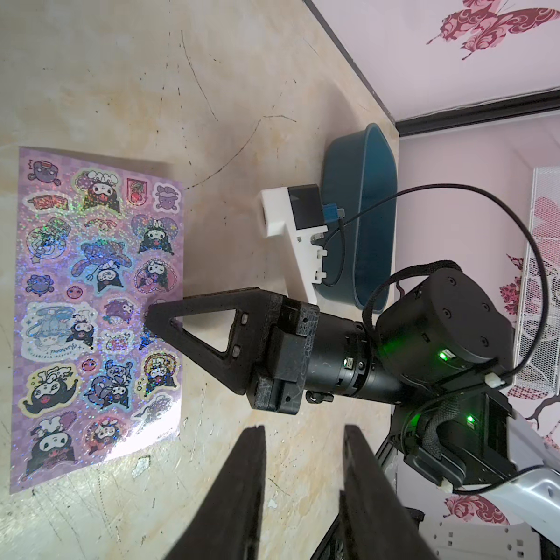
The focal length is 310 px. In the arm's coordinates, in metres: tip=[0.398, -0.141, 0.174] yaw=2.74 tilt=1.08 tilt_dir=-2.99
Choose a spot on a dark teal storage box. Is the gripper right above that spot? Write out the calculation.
Dark teal storage box: at (358, 168)
Where the gripper would land: (64, 365)
Offset right in the image ≈ 0.294 m
Offset up in the image ≈ 0.173 m
Image right, in the arm's axes = (cos(yaw), sin(yaw)) = (cos(2.74), sin(2.74)) = (-0.920, 0.391)
Image up, in the arm's axes = (-sin(yaw), cos(yaw)) = (-0.391, -0.920)
Move = offset right × image right + offset up × image up = 0.294 × (-0.920, 0.391) + 0.173 × (-0.391, -0.920) = (-0.338, -0.044) m
New position = tip + move = (0.398, -0.141) + (-0.338, -0.044) = (0.060, -0.185) m
Distance to move = √((-0.338)² + (-0.044)²) = 0.341 m
Lined up (within 0.02 m)? 0.341 ≥ 0.02, so no
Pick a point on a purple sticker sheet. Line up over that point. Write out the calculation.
Purple sticker sheet: at (96, 405)
Where the gripper would land: (64, 365)
Offset right in the image ≈ 0.018 m
Offset up in the image ≈ -0.027 m
Image right, in the arm's axes = (cos(yaw), sin(yaw)) = (cos(2.74), sin(2.74)) = (-0.920, 0.391)
Image up, in the arm's axes = (-sin(yaw), cos(yaw)) = (-0.391, -0.920)
Move = offset right × image right + offset up × image up = 0.018 × (-0.920, 0.391) + (-0.027) × (-0.391, -0.920) = (-0.006, 0.032) m
New position = tip + move = (0.398, -0.141) + (-0.006, 0.032) = (0.392, -0.109) m
Distance to move = √((-0.006)² + 0.032²) = 0.033 m
Lined up to begin with (within 0.02 m)? 0.033 ≥ 0.02, so no
